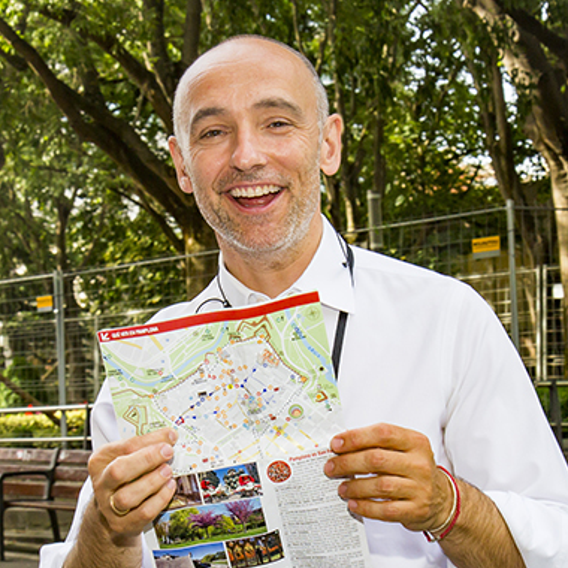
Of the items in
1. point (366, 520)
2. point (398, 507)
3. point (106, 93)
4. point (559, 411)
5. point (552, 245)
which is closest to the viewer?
point (398, 507)

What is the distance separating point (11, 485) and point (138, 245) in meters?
16.3

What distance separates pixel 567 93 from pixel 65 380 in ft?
24.6

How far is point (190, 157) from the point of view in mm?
2115

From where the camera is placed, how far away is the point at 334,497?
5.54 ft

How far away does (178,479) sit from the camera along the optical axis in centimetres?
172

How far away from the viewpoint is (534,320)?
11.6 m

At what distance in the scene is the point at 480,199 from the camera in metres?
25.7

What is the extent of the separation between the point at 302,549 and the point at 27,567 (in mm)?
8783

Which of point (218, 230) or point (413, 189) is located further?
point (413, 189)

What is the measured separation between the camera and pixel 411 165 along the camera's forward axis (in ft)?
80.8

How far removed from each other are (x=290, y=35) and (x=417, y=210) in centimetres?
714

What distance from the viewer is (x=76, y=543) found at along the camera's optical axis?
191 cm

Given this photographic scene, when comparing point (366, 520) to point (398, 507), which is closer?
point (398, 507)

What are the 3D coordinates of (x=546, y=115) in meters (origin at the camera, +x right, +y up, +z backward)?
(3.37, 2.16, -14.37)

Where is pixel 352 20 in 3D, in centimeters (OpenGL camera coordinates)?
(99, 385, -1624)

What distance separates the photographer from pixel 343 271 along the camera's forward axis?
2.06 meters

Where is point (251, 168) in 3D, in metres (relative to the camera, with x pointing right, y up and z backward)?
(-0.06, 0.21, -2.03)

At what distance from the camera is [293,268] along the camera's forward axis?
2104 mm

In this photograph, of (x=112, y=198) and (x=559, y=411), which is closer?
(x=559, y=411)

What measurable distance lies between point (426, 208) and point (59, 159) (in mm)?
8108

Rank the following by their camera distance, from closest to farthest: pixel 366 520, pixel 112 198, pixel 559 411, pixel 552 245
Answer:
1. pixel 366 520
2. pixel 559 411
3. pixel 552 245
4. pixel 112 198

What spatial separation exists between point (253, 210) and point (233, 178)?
7 cm
